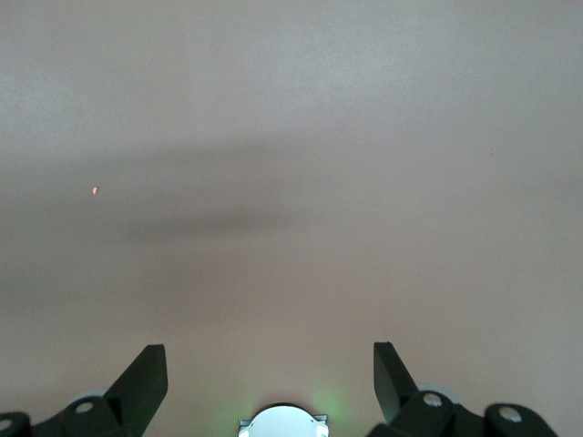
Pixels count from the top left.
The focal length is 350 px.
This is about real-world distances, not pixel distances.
| pixel (529, 274) → pixel (458, 287) length | 131 millimeters. |
| pixel (374, 417) → pixel (134, 401) length | 753 millimeters. |
| pixel (416, 243) → pixel (107, 44) length | 583 millimeters. |
